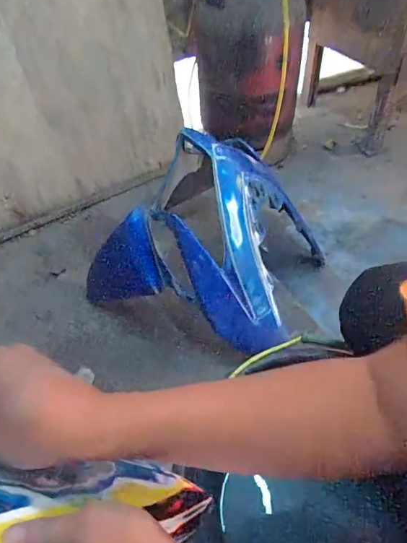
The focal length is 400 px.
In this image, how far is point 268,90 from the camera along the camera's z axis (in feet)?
2.822

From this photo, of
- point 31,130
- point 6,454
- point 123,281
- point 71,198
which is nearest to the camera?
point 6,454

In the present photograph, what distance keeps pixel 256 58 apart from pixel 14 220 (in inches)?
33.63

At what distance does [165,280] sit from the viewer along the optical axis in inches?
31.52

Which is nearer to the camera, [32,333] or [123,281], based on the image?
[123,281]

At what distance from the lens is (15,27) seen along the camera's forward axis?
2.986ft

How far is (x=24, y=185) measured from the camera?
1175 millimetres

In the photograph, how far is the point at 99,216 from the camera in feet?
4.325

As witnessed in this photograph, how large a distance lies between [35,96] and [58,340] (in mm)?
633

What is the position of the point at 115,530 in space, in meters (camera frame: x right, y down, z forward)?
(-0.062, 0.181, 0.282)

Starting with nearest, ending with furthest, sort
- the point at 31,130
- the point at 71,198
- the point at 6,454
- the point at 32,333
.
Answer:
the point at 6,454 → the point at 32,333 → the point at 31,130 → the point at 71,198

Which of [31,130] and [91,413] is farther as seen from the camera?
[31,130]

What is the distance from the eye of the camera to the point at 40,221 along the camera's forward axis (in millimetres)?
1236

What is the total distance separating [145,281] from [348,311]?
40.0cm

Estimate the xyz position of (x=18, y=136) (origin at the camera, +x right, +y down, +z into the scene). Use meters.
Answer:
(-0.509, -0.372, 1.101)

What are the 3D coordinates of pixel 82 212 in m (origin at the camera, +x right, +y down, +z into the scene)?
(-0.388, -0.189, 1.289)

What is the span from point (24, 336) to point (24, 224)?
0.401 meters

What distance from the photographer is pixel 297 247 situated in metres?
0.962

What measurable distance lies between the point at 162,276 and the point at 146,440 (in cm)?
50.3

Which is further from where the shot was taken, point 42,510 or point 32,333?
point 32,333

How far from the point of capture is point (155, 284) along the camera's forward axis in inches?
31.52

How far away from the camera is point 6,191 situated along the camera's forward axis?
45.51 inches

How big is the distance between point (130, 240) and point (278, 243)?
1.201 ft
